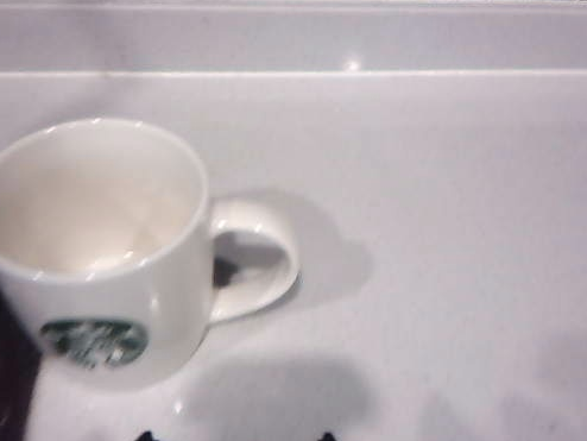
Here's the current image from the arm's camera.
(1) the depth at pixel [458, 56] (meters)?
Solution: 0.439 meters.
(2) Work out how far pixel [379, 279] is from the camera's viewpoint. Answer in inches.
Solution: 11.8 inches.
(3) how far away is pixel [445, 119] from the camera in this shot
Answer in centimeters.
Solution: 40.8 centimeters.
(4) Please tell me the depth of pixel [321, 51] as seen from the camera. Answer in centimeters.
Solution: 42.3 centimeters.
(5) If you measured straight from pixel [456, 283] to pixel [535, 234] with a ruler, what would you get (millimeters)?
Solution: 70 millimeters.
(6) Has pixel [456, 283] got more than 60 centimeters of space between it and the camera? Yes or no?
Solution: No.
